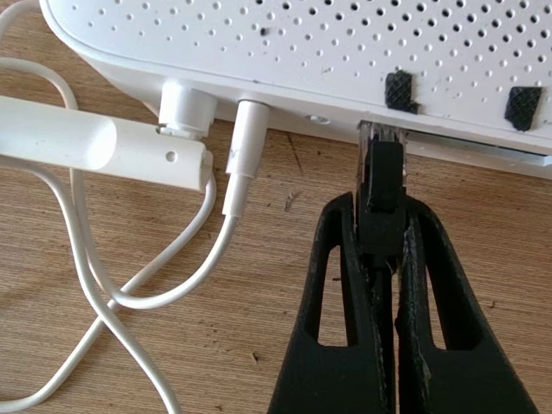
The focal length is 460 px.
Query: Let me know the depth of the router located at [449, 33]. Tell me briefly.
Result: It's about 123 mm away.
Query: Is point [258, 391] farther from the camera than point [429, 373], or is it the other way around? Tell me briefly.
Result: Point [258, 391] is farther.
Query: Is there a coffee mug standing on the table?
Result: No, there is no mug in view.
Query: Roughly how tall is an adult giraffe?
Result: About 4 to 6 metres
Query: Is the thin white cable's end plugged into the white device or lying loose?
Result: Plugged in
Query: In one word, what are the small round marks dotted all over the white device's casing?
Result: Holes
